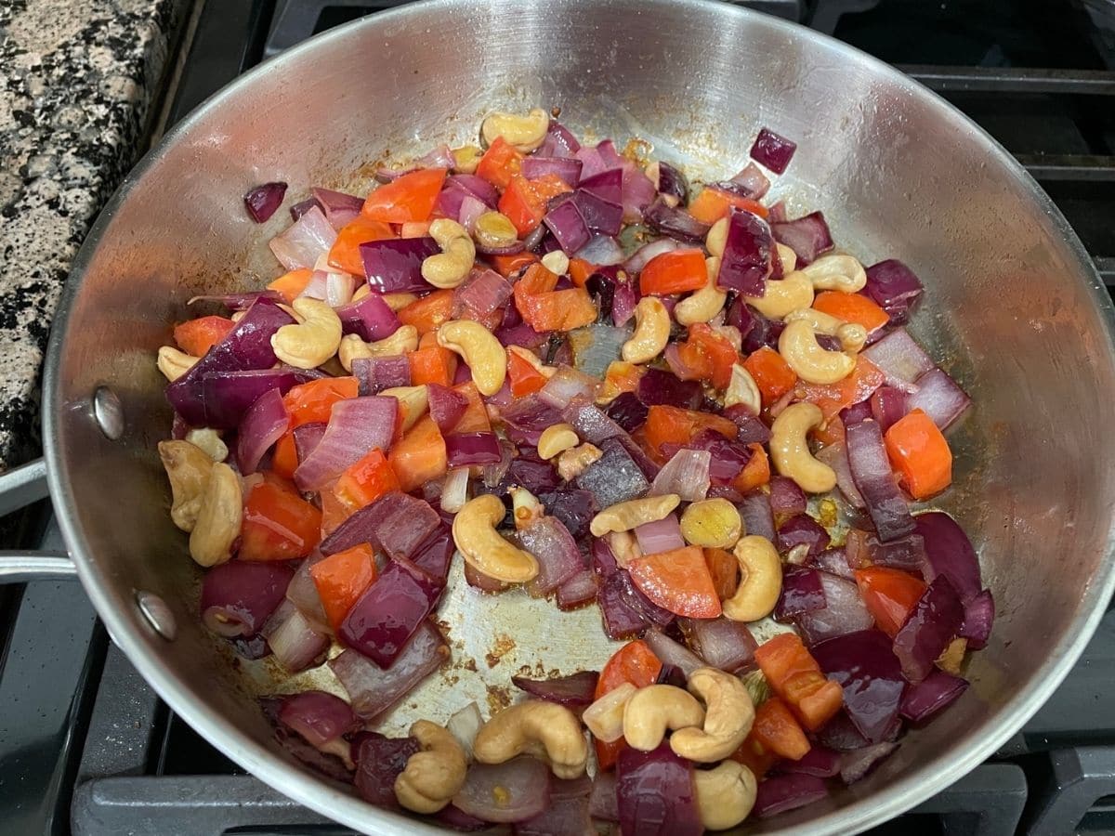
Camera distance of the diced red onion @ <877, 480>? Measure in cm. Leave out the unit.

36.7

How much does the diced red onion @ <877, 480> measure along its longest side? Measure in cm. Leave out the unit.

3.4

